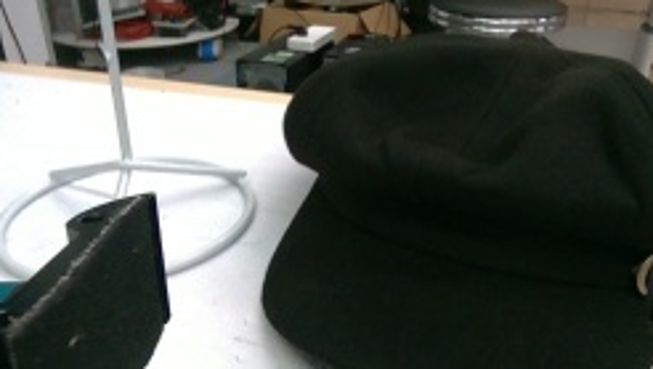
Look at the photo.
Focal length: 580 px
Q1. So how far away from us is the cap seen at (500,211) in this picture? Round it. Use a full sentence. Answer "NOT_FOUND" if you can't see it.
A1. The cap seen at (500,211) lies at roughly 0.2 m from the camera.

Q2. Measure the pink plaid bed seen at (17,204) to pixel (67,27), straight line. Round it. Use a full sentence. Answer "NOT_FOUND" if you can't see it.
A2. NOT_FOUND

